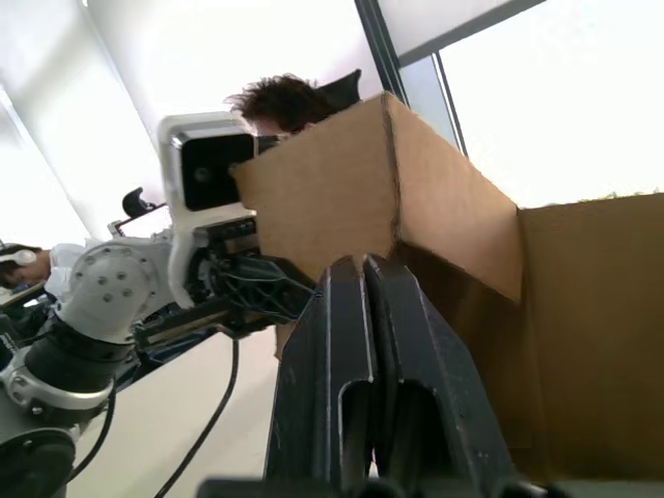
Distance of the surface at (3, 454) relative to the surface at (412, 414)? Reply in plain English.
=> Just about 11.0 inches.
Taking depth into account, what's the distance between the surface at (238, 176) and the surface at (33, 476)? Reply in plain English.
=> roughly 8.8 inches
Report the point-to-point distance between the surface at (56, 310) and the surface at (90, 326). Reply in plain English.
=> Close to 0.9 inches.
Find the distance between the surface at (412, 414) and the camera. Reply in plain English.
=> It's about 2.4 inches away.
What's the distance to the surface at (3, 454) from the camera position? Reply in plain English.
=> Its depth is about 9.1 inches.
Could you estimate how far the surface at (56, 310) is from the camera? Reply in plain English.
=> Looks like 9.7 inches.
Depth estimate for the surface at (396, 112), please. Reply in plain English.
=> About 4.0 inches.
